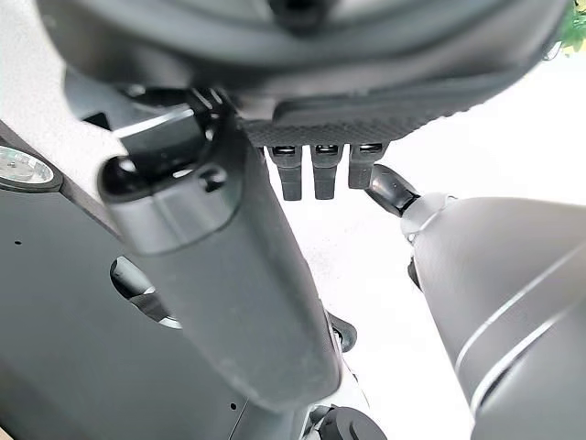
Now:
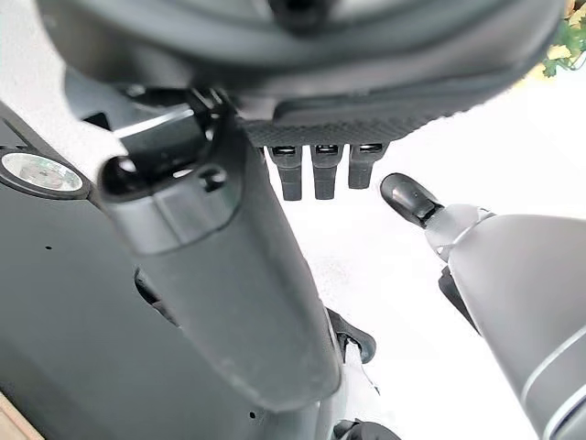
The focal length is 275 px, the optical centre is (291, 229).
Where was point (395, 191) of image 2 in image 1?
[375, 182]
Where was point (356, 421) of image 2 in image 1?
[332, 406]
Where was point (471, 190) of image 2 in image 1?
[448, 180]
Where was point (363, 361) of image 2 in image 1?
[344, 350]
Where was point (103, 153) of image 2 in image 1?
[74, 144]
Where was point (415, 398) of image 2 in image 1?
[395, 383]
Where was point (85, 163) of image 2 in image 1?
[57, 154]
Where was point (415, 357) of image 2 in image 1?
[394, 345]
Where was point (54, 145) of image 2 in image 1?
[23, 135]
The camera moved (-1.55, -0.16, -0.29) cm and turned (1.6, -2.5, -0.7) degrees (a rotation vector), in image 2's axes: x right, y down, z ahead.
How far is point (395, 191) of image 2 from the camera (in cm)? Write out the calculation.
Match in image 1: (375, 182)
Lens distortion: small
With the camera's turn undone = (375, 182) rotated by (-1.6, 2.5, 0.7) degrees = (388, 190)
Parallax in x = 388 - 395 = -7 px, too small to triangulate
Estimated depth: about 52.6 cm
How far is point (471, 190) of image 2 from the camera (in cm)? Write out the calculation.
Match in image 1: (448, 180)
Lens distortion: small
With the camera's turn undone = (448, 180) rotated by (-1.6, 2.5, 0.7) degrees = (464, 189)
Parallax in x = 464 - 471 = -7 px, too small to triangulate
Estimated depth: about 52.2 cm
